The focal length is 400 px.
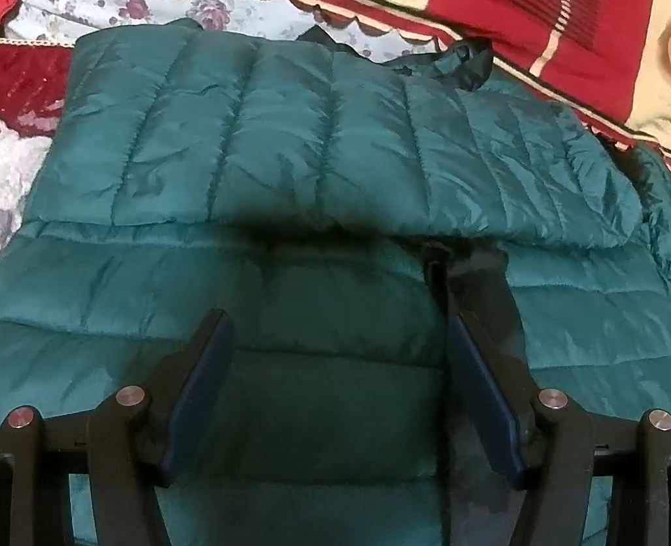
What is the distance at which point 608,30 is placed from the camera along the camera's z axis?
0.311 meters

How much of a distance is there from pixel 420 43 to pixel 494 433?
0.346 m

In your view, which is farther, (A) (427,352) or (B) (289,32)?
(B) (289,32)

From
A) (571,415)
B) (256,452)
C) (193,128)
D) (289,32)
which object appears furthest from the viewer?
(289,32)

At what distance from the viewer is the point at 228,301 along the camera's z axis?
0.158 m

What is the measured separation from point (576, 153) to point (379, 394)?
0.799ft

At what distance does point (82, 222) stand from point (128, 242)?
26 mm

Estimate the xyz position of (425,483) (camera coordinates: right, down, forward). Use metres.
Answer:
(0.033, 0.081, 0.136)

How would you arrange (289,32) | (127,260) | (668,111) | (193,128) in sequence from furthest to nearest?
(668,111) > (289,32) > (193,128) > (127,260)

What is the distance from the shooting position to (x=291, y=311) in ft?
0.533

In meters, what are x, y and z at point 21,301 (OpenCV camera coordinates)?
(-0.133, 0.017, 0.133)

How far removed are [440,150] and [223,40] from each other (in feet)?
0.510

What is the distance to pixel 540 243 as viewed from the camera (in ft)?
0.696

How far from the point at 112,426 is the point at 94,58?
0.225 m

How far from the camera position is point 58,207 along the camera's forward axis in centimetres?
15.4

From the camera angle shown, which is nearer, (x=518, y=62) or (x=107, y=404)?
(x=107, y=404)

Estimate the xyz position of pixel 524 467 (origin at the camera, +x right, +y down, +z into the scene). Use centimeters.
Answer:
(3.5, 3.8, 6.4)

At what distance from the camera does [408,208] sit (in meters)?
0.186

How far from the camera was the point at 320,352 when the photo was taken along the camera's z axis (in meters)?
0.156

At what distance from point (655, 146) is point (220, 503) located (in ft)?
1.821

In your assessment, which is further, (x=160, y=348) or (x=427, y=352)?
(x=427, y=352)

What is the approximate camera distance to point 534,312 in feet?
0.622

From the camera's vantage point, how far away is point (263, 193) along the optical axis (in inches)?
6.79
